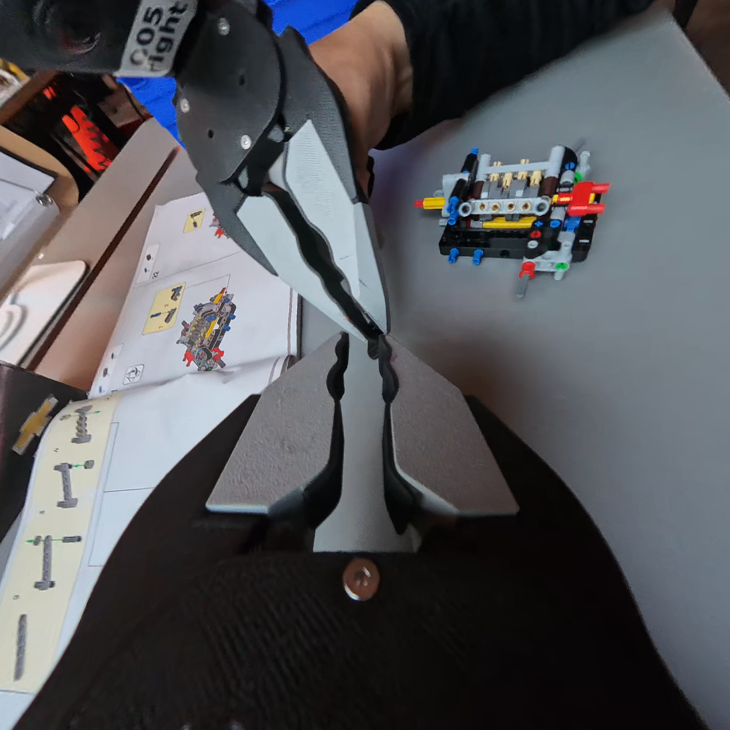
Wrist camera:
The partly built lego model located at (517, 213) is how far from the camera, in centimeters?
That's 17.7 cm.
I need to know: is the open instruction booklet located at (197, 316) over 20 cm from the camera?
Yes
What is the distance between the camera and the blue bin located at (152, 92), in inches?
About 13.3 in.
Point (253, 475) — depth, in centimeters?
Somewhere near 7.1 cm.
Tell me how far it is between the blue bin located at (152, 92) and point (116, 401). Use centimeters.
35.2 cm or so.
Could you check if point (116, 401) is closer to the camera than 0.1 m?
No
